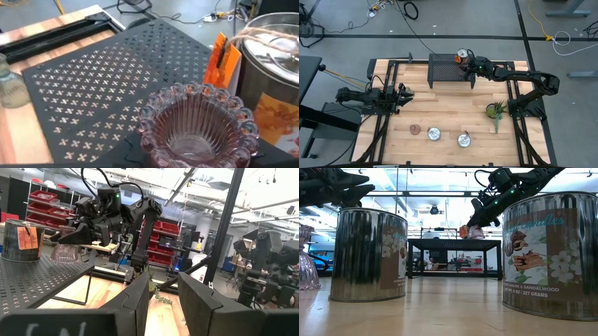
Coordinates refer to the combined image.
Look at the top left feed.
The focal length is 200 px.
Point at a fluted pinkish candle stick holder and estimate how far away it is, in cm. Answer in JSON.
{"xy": [197, 132], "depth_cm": 8.6}
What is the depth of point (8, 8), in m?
2.788
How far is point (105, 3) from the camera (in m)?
2.848
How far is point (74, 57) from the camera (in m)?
0.262
